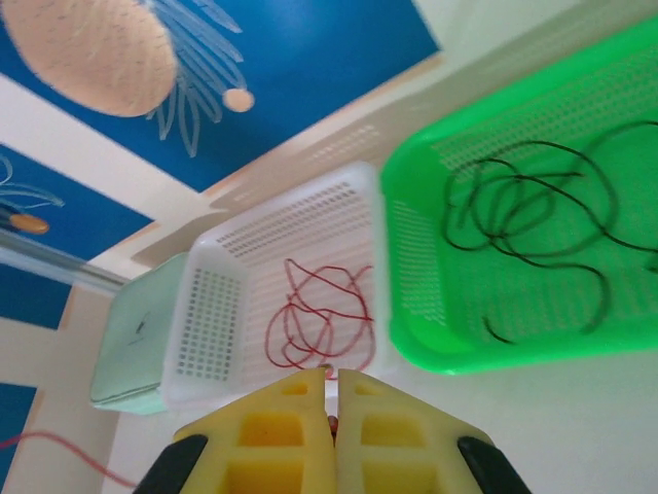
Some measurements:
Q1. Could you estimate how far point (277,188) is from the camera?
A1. approx. 64.2 centimetres

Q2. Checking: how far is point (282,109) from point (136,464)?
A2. approx. 62.5 centimetres

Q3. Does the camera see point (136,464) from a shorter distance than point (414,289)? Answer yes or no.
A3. no

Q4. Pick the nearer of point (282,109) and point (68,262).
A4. point (282,109)

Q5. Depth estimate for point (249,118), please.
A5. approx. 51.9 centimetres

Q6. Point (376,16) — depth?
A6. approx. 40.4 centimetres

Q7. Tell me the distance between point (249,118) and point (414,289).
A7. approx. 30.1 centimetres

